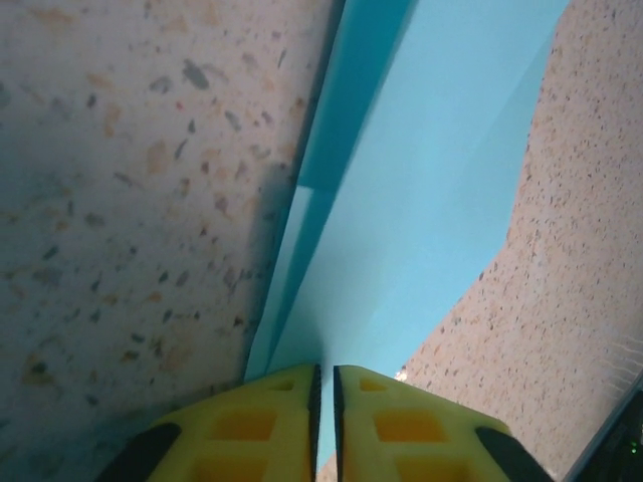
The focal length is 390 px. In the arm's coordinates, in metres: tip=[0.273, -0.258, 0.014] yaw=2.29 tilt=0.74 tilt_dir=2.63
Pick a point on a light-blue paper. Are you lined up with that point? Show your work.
Light-blue paper: at (400, 211)
Going straight down, the gripper lands at: (322, 381)
Offset right in the picture ≈ 0.024 m
Offset up in the picture ≈ 0.038 m
Picture right, in the arm's axes = (cos(yaw), sin(yaw)) = (cos(2.29), sin(2.29)) = (-0.659, 0.752)
Picture up, in the arm's axes = (-sin(yaw), cos(yaw)) = (-0.752, -0.659)
Move = offset right × picture right + offset up × picture up = 0.024 × (-0.659, 0.752) + 0.038 × (-0.752, -0.659) = (-0.044, -0.007) m
Target = tip + move = (0.273, -0.258) + (-0.044, -0.007) = (0.229, -0.265) m
Length of the move = √((-0.044)² + (-0.007)²) = 0.045 m
Lined up (within 0.02 m)? 0.045 ≥ 0.02, so no
